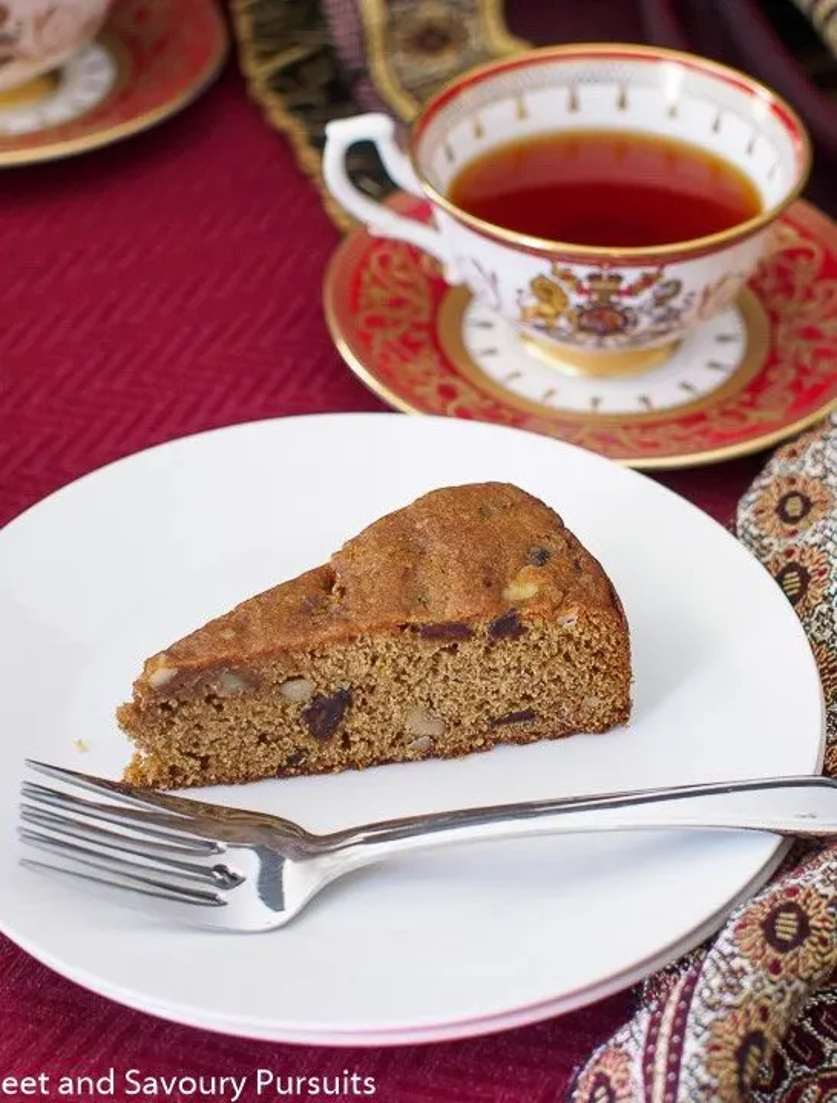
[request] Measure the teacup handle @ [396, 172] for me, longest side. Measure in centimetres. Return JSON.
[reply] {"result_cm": 5.3}
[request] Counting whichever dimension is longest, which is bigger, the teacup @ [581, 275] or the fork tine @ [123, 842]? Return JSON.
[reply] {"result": "teacup"}
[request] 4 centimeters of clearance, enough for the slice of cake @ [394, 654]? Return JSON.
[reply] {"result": false}
